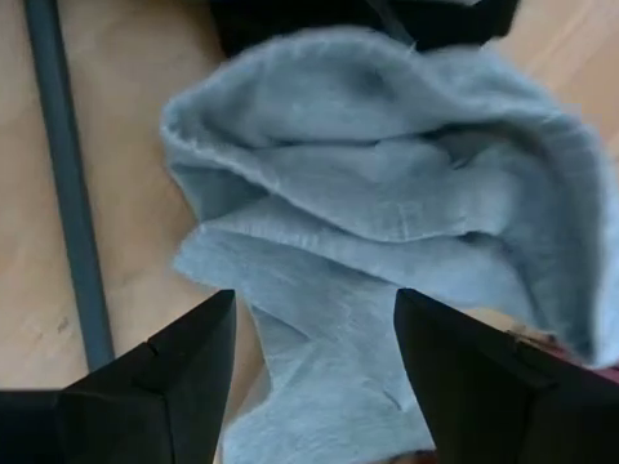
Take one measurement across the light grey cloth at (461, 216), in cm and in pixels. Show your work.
Real span ≈ 12.9 cm
Endpoints: (197, 281), (617, 178)
Span in pixels = √((617 - 197)² + (281 - 178)²) = 432 px
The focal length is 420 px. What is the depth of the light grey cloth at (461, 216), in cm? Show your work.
Distance = focal length · real span / span in pixels = 420 · 12.9 / 432 = 12.5 cm
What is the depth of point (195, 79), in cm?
14.1
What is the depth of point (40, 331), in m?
0.136
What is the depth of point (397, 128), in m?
0.123
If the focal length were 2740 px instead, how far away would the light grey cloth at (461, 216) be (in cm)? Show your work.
Distance = focal length · real span / span in pixels = 2740 · 12.9 / 432 = 81.8 cm
